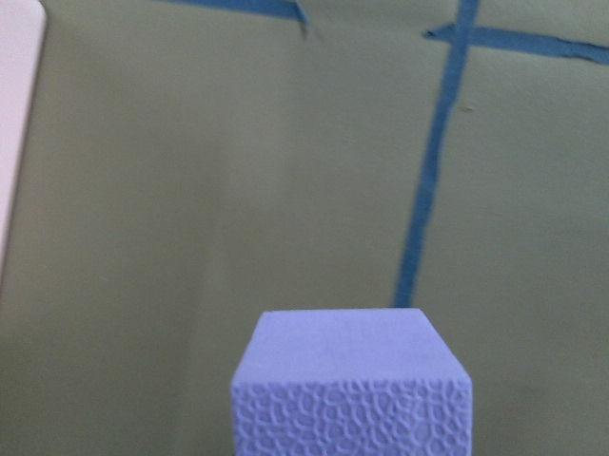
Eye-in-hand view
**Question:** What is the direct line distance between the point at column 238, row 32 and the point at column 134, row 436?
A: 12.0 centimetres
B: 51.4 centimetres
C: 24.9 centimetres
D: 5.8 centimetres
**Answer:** C

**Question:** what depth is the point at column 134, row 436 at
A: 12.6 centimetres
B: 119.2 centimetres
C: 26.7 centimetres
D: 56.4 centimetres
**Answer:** C

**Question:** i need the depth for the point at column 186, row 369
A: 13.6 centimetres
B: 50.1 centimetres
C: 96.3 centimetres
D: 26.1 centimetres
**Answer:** D

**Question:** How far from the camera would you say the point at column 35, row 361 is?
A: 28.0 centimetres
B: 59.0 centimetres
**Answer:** A

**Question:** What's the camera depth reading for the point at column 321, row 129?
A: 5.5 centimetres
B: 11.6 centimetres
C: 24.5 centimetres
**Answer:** C

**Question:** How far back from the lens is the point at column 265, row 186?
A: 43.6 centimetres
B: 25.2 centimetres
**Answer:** B

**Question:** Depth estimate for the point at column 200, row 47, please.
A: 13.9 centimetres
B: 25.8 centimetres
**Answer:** B

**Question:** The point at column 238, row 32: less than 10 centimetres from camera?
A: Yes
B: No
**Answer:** B

